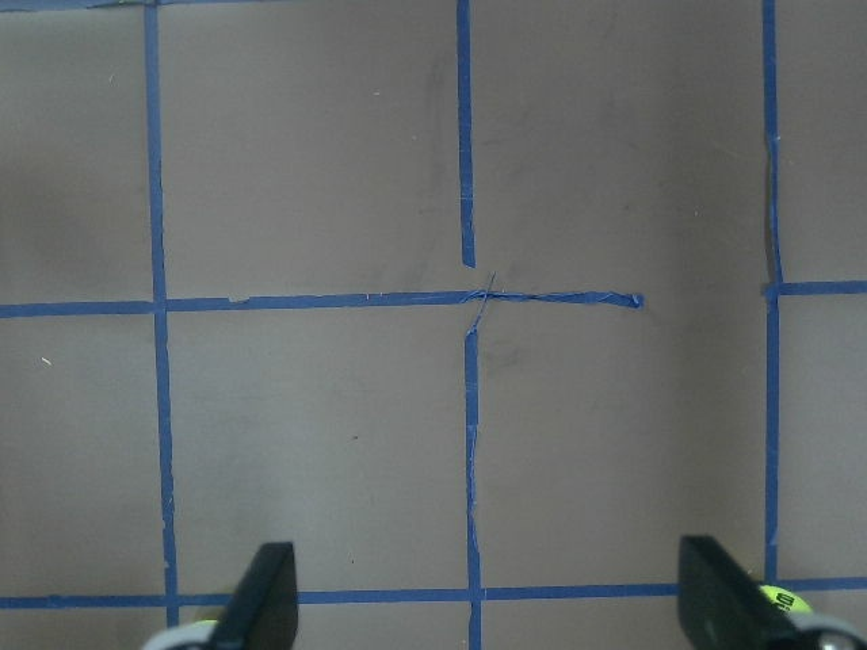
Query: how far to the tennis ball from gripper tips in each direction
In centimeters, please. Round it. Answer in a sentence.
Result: Head 26 centimeters to the right, 19 centimeters down and 30 centimeters forward.
